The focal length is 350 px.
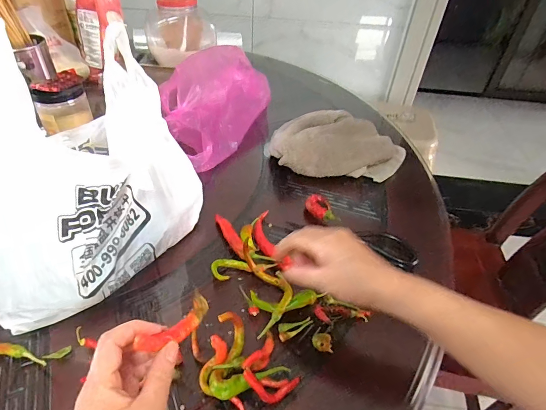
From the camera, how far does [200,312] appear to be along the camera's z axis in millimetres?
304

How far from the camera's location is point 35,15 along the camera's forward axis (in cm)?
78.1

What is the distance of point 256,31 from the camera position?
4.355 ft

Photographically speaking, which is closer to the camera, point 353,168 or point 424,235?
point 353,168

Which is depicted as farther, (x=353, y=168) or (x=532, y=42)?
(x=532, y=42)

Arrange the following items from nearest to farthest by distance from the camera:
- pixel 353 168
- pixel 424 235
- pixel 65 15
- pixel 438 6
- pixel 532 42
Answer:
pixel 353 168, pixel 65 15, pixel 424 235, pixel 438 6, pixel 532 42

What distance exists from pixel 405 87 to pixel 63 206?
1.318 meters

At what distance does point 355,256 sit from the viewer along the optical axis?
13.34 inches

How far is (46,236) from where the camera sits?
0.330 metres

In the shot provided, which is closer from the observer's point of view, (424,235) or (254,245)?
(254,245)

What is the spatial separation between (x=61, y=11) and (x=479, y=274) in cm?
125.1

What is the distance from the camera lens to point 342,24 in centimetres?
130.6

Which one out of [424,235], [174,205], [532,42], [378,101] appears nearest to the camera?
[174,205]

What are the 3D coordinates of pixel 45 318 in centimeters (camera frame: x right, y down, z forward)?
(-24.6, 12.3, 36.4)

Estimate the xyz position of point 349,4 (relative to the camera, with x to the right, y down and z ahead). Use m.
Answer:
(0.268, -0.713, 1.270)

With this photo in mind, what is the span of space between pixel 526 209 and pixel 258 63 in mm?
813

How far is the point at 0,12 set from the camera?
607 mm

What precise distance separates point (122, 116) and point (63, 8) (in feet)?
2.149

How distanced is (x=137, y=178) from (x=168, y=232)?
0.265ft

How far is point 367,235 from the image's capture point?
0.495 metres

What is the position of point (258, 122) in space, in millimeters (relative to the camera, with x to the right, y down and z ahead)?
(-34, -183, 777)

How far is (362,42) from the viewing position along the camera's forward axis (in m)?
1.333

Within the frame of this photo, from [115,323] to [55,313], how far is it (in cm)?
6.7
